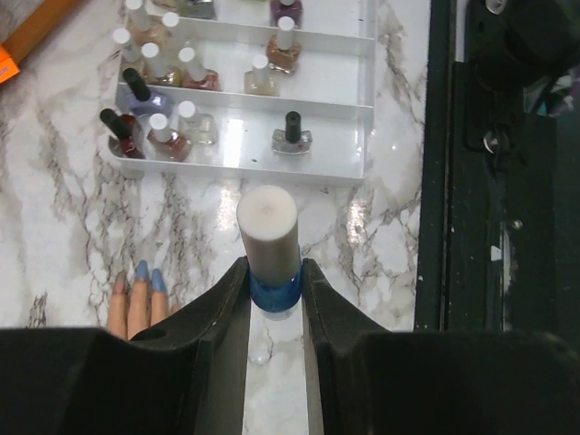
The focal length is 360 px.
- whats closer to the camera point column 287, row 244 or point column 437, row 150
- That would be point column 287, row 244.
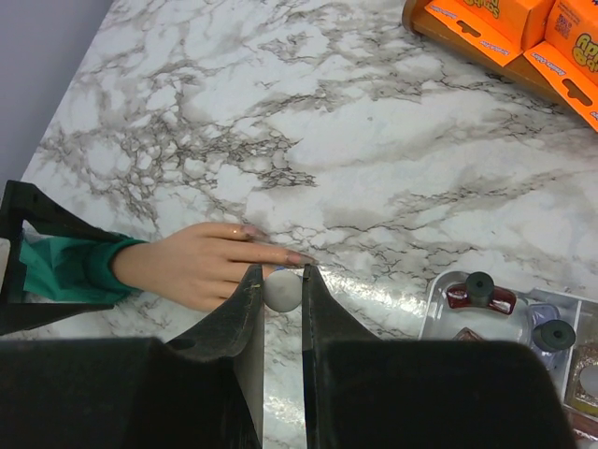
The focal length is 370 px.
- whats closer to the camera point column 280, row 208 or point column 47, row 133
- That would be point column 280, row 208.
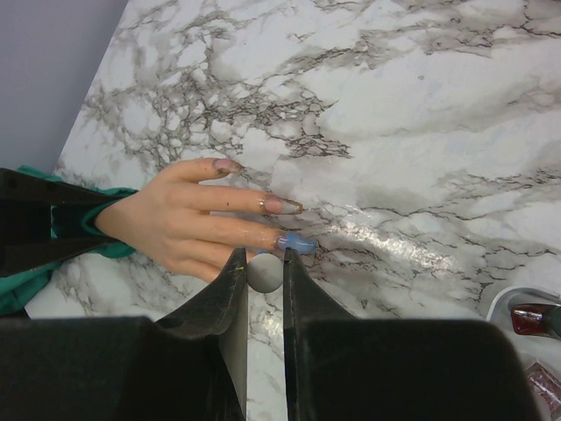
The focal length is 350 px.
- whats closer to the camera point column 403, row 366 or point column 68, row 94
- That would be point column 403, row 366.
